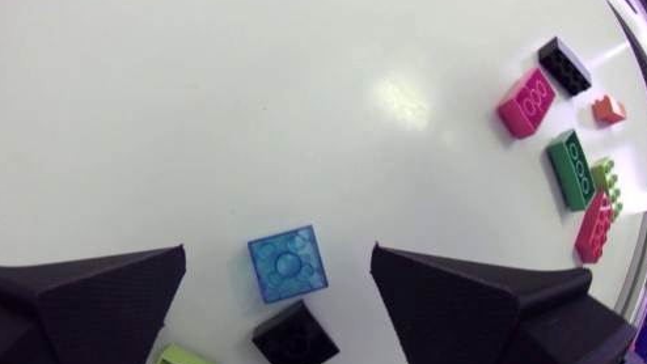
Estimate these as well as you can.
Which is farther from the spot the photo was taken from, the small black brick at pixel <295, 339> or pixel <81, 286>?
small black brick at pixel <295, 339>
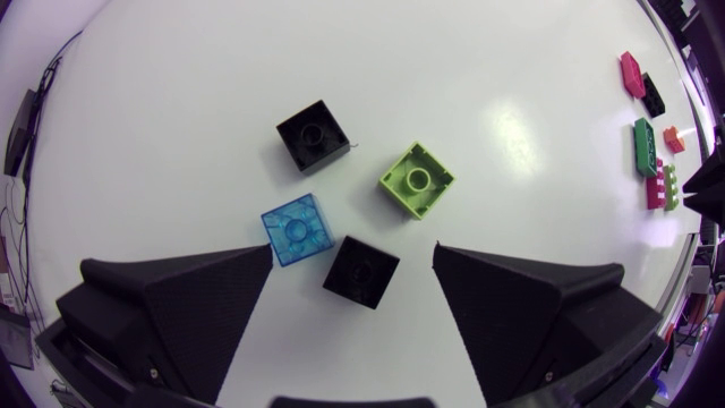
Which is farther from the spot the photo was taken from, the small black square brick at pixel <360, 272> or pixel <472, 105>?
pixel <472, 105>
